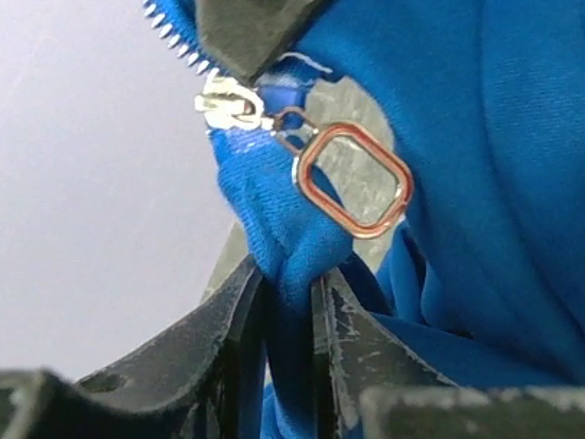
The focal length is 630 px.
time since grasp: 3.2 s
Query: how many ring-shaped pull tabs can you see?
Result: just one
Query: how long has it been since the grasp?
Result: it's been 3.2 s since the grasp.
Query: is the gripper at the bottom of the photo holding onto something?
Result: yes, it's pinching some bunched-up fabric.
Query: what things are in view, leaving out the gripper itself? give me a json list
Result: ["blue fabric", "zipper with a looped pull", "dark grey block at the top", "pale plain surface"]
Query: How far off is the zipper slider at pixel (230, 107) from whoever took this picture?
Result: 0.12m
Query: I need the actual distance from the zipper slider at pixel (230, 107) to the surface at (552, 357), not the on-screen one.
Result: 0.09m
